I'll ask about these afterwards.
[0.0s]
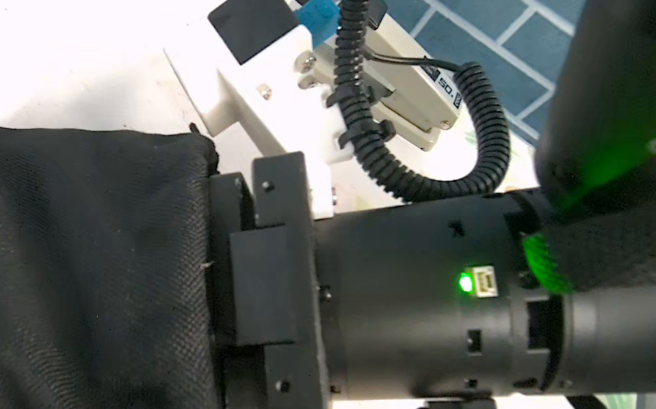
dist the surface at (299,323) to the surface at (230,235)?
2.6 centimetres
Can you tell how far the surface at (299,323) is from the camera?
10.5 centimetres
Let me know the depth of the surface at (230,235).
11.2 centimetres
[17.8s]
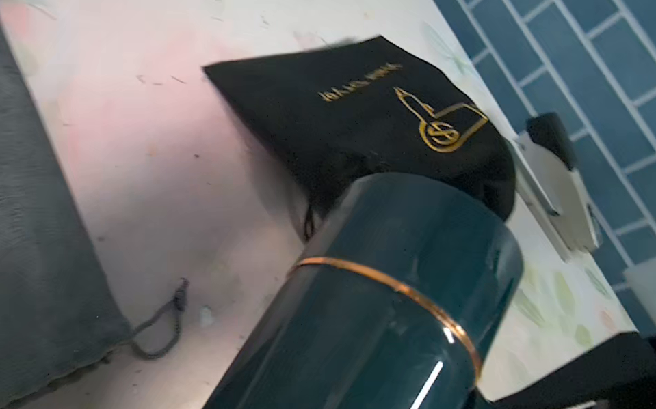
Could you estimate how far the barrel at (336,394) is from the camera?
10.8 centimetres
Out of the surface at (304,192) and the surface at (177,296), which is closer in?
the surface at (177,296)
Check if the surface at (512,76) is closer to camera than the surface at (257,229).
no
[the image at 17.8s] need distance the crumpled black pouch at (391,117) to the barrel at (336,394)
25.8 centimetres
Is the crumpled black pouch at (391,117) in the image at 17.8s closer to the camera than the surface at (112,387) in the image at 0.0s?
no
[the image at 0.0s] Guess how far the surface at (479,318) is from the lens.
12.2 centimetres
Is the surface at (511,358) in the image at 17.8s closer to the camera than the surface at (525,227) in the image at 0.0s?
no
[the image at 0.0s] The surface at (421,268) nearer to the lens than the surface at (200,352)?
no
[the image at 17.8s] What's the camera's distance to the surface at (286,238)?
32.6 centimetres
